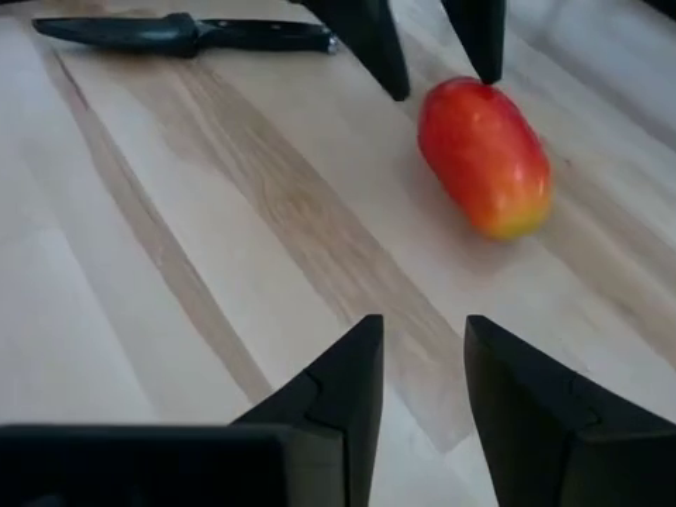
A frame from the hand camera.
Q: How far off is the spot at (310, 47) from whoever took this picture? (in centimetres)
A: 34.7 cm
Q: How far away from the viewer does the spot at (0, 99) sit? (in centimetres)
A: 28.5 cm
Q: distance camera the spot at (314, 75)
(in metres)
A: 0.335 m
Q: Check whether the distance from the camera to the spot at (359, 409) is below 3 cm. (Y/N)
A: N
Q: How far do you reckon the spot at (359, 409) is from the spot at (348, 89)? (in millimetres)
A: 299 mm
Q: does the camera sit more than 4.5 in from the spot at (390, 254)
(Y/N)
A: Y
